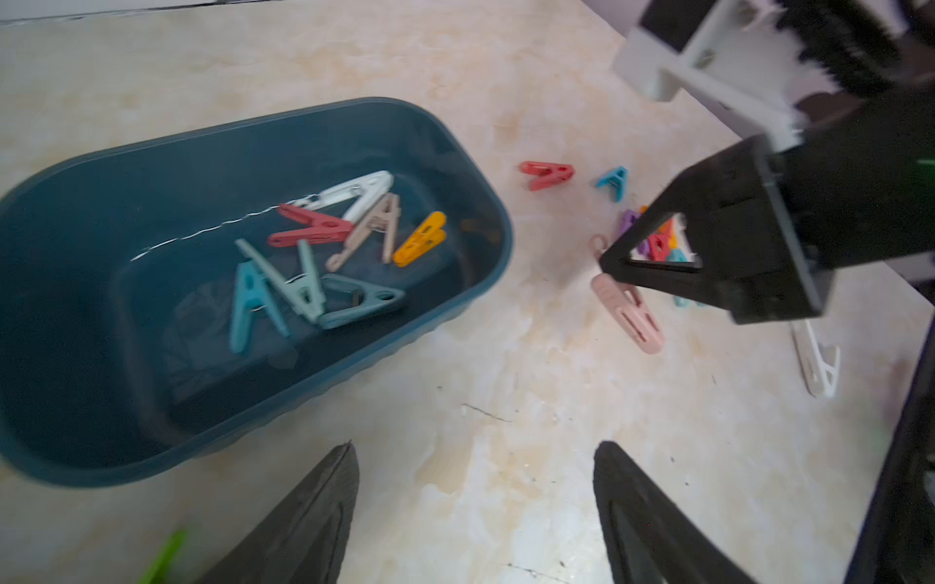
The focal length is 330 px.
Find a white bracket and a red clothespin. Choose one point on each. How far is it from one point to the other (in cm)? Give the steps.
White bracket: at (823, 374), depth ≈ 28.5 cm
Red clothespin: at (553, 173), depth ≈ 32.8 cm
Difference in the image plane ≈ 28.7 cm
Depth difference = 32.8 − 28.5 = 4.3 cm
Total distance = √(difference in the image plane² + depth difference²) = √(28.7² + 4.3²) = 29.0 cm
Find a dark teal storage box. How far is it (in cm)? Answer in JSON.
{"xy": [128, 390], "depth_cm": 17.8}
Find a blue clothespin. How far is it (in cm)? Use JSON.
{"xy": [251, 293], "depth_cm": 21.0}
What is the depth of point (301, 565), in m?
0.073
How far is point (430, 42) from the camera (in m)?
0.407
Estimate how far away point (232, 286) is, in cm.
21.9
